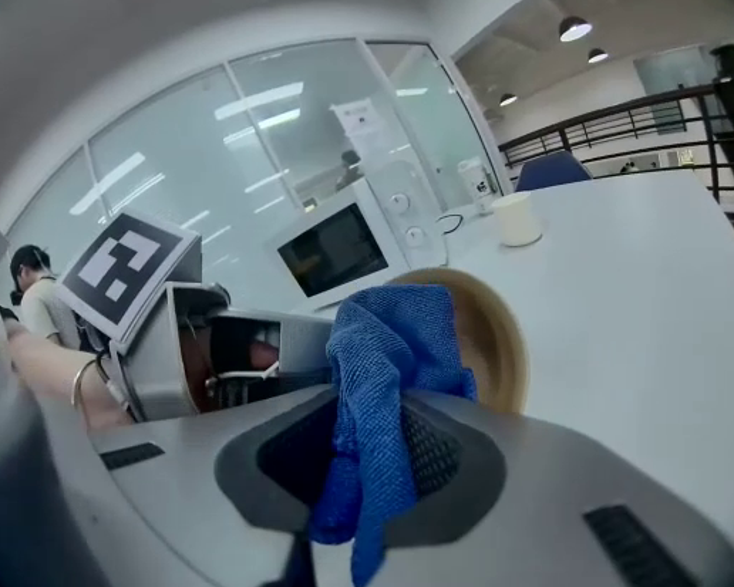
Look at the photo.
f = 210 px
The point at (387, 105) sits 50 in from the camera.
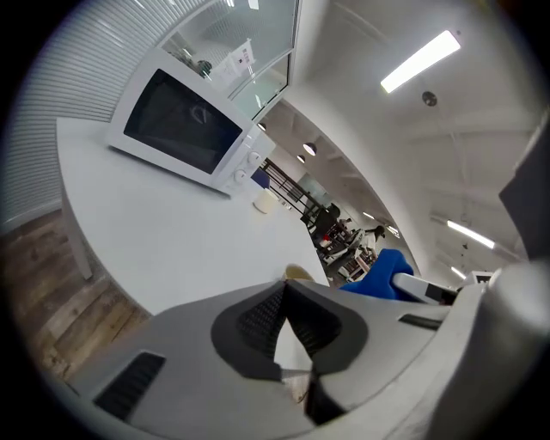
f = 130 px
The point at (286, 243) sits 21 in from the camera.
